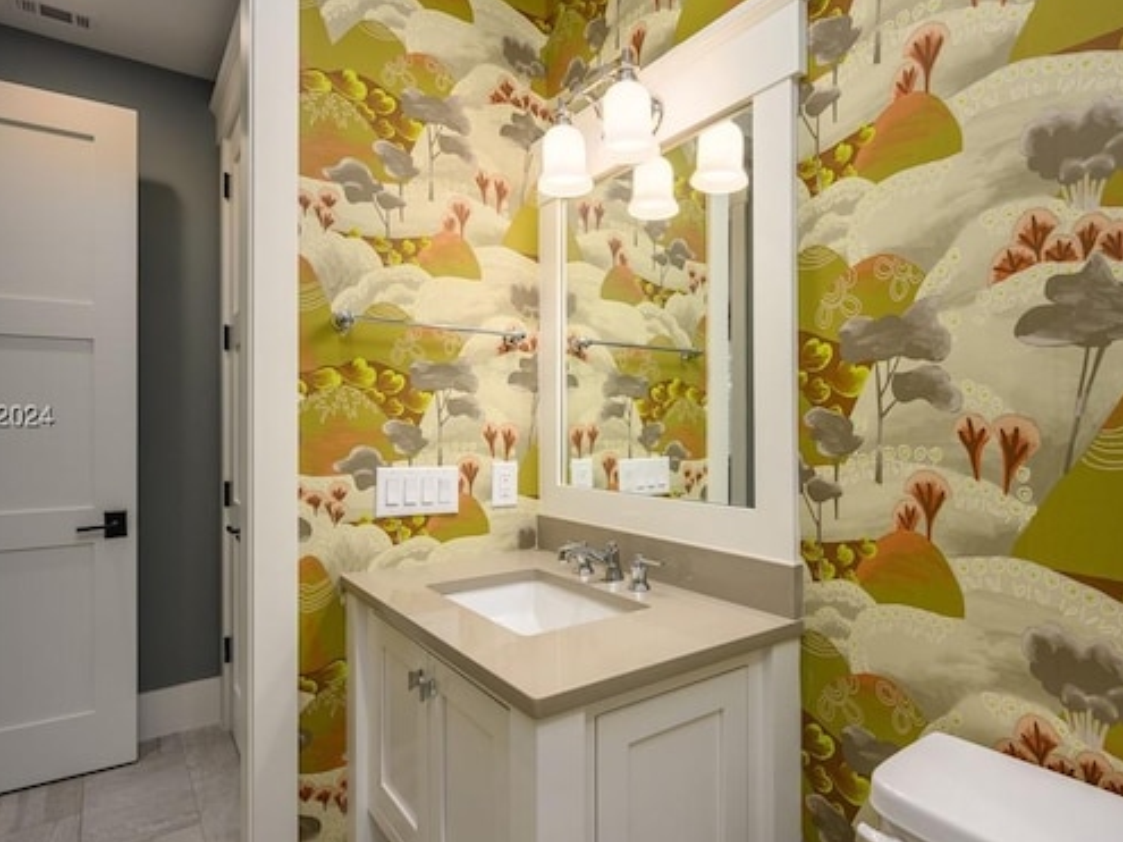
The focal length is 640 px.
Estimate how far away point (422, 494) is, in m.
1.698
